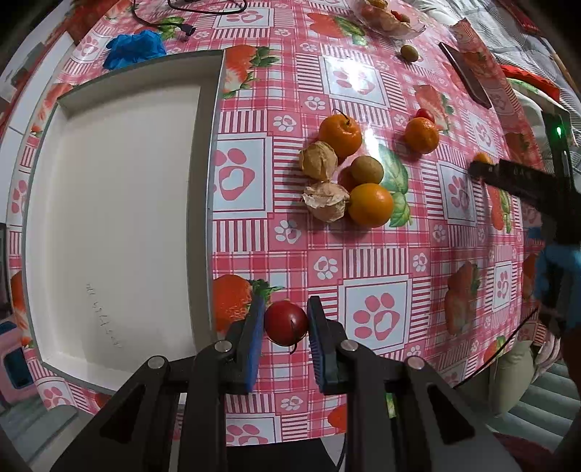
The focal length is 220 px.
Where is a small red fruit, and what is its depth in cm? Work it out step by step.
Pixel: (286, 323)
Endpoints: (265, 311), (304, 336)
Apparent size = √((304 − 265)² + (336 − 311)²) = 46 px
Physical size ≈ 2.3 cm
Distance = focal length × physical size ÷ apparent size = 220 × 2.3 ÷ 46 = 11.0 cm
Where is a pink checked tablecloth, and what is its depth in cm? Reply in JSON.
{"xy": [363, 254], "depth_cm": 17.8}
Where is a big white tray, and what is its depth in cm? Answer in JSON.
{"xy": [109, 218], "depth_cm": 14.5}
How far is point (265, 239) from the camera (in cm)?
16.6
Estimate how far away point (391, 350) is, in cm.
18.0
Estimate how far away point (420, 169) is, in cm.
19.1
